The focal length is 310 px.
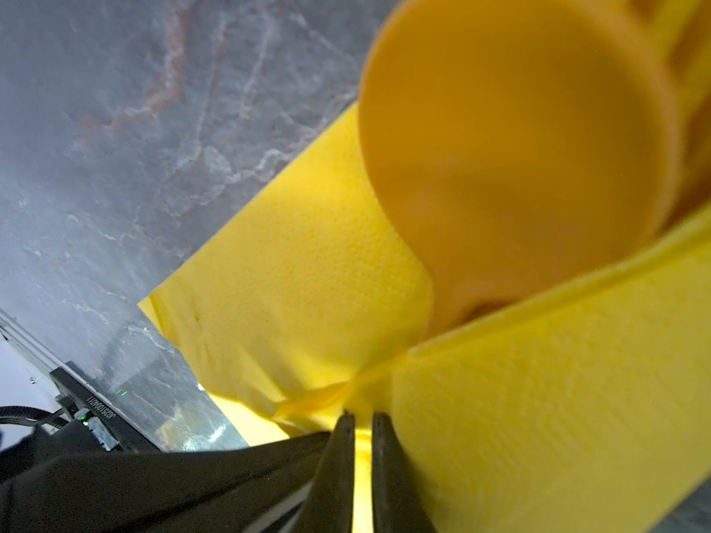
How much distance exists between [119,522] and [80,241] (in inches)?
5.75

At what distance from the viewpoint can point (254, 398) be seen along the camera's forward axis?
13.1 centimetres

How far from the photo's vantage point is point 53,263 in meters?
0.21

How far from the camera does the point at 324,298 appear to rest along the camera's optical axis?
3.37 inches

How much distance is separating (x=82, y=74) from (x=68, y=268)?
0.461ft

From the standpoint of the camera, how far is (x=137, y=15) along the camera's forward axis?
0.08 meters

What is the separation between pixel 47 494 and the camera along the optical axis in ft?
0.24

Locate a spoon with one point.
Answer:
(515, 146)

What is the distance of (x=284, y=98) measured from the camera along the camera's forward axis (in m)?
0.07

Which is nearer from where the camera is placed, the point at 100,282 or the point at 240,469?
the point at 240,469

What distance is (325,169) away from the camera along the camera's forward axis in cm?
6.9

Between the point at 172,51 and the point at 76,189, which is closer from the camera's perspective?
the point at 172,51

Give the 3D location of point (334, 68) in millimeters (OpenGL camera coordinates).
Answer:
(-4, 36, -60)

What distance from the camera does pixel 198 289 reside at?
122 mm

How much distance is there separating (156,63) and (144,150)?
0.098 ft

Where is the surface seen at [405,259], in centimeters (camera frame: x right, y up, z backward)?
(1.1, 0.2, -6.7)

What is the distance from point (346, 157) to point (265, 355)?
7.7 cm

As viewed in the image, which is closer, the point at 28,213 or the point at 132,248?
the point at 132,248
